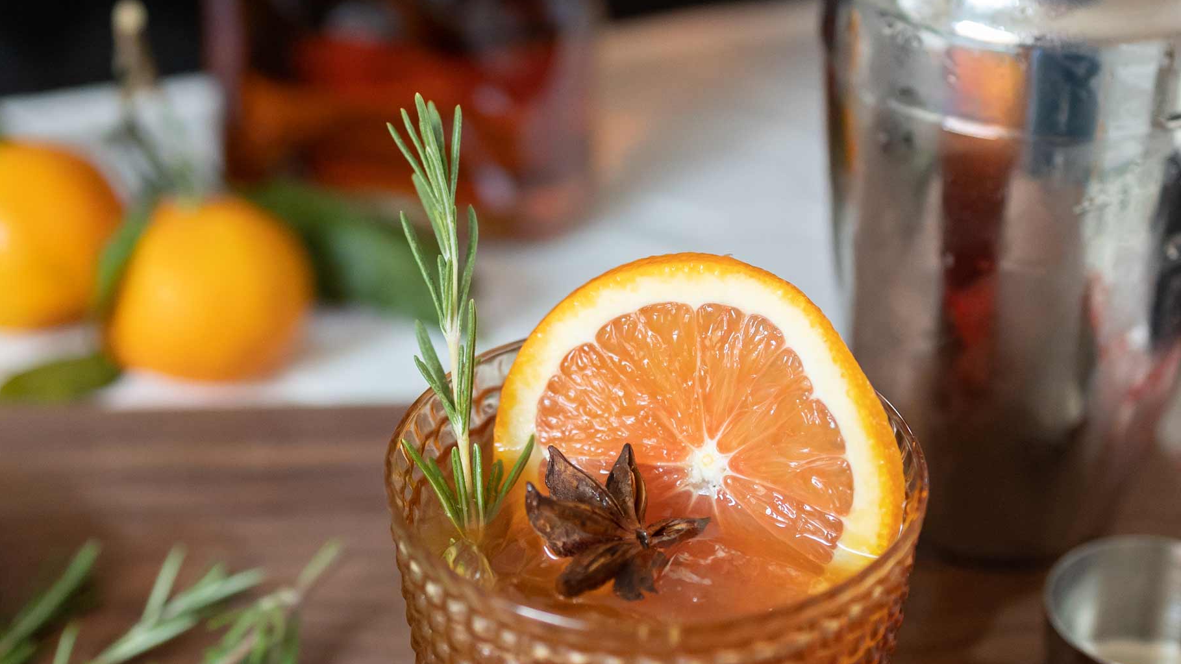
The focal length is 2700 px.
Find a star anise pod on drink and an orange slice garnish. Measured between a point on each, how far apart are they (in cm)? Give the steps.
Star anise pod on drink: at (604, 528), depth ≈ 42.4 cm
Orange slice garnish: at (717, 418), depth ≈ 44.1 cm
Gap in the image plane ≈ 2.5 cm
Depth gap = 44.1 - 42.4 = 1.7 cm
Total distance = √(gap in the image plane² + depth gap²) = √(2.5² + 1.7²) = 3.0 cm
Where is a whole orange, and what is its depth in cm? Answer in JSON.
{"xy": [211, 291], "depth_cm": 68.6}
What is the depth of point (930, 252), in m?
0.51
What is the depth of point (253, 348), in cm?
70.2
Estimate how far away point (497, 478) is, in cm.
44.4
